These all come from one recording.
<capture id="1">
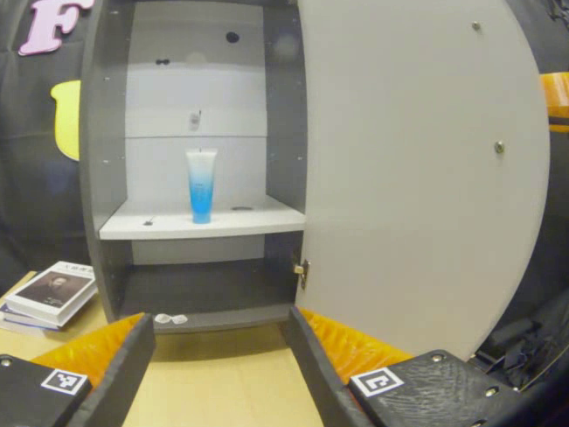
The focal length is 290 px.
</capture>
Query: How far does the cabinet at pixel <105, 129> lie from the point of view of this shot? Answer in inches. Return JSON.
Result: {"result_in": 16}
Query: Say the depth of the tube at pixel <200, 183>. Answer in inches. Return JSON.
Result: {"result_in": 18}
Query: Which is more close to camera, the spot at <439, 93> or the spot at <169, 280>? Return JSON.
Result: {"result": "spot at <439, 93>"}
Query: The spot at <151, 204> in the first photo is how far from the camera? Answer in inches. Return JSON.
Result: {"result_in": 24}
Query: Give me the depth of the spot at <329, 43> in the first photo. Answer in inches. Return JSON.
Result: {"result_in": 14}
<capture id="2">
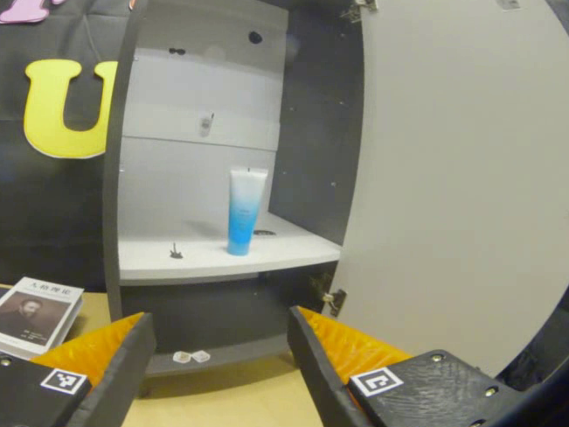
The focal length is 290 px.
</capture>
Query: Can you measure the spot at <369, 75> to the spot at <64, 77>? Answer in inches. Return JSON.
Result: {"result_in": 31}
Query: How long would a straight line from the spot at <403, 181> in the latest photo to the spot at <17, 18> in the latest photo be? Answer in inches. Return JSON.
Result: {"result_in": 46}
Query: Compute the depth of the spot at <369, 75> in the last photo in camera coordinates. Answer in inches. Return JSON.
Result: {"result_in": 16}
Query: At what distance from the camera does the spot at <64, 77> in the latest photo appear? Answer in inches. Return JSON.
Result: {"result_in": 20}
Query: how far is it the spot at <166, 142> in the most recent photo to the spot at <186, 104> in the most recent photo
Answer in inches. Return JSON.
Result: {"result_in": 4}
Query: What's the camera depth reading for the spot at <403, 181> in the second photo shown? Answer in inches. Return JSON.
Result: {"result_in": 15}
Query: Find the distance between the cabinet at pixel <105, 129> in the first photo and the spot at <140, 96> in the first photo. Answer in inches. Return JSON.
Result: {"result_in": 10}
